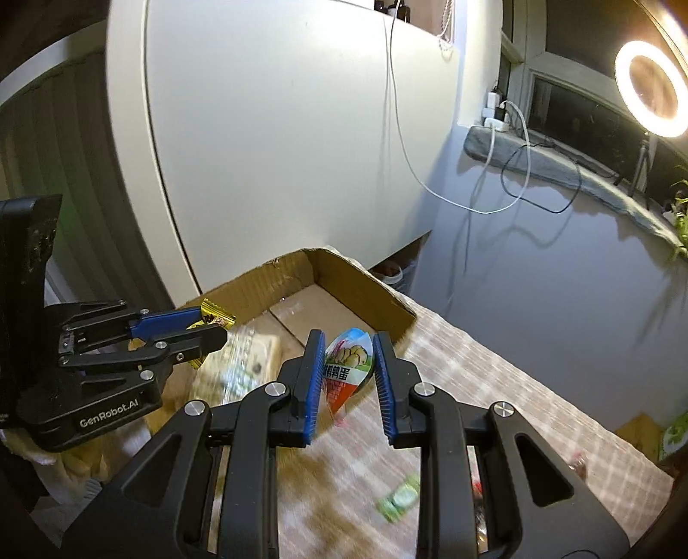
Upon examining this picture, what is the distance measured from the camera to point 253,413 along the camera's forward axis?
64 mm

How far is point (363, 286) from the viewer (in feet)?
0.98

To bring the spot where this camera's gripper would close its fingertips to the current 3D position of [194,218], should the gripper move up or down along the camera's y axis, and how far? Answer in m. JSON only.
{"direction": "up", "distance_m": 0.099}

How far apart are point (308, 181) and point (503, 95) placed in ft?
2.30

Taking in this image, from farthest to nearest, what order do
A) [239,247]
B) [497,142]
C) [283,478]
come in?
[497,142] → [239,247] → [283,478]

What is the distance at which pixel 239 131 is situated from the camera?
25.3 centimetres

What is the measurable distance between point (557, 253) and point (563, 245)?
2.5cm

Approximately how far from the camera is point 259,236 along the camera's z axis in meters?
0.35

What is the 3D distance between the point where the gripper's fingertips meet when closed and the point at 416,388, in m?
0.06

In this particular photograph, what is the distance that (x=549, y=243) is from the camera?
49.4 cm

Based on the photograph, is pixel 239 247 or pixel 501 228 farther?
pixel 501 228

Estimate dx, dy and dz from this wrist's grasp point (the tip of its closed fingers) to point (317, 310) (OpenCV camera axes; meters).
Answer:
(-0.036, 0.011, 0.200)

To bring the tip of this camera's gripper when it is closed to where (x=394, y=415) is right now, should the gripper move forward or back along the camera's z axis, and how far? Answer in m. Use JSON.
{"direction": "back", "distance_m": 0.061}

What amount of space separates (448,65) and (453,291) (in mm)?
644

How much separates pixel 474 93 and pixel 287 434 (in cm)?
79.1

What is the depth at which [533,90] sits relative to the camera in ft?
2.60

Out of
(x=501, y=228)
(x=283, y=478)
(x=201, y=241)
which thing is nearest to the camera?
(x=283, y=478)

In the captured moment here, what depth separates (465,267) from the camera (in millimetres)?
720

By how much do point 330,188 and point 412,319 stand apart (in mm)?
248

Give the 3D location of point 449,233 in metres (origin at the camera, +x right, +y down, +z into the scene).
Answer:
(0.300, -0.112, 0.715)

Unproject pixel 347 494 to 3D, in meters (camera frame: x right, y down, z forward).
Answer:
(0.002, 0.190, 0.168)

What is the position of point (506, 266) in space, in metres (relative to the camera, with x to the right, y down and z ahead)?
(0.428, -0.016, 0.613)

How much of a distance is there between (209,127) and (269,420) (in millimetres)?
282

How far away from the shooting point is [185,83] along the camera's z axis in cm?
17.7

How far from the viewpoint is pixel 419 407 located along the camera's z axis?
0.233ft

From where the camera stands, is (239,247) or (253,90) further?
(239,247)
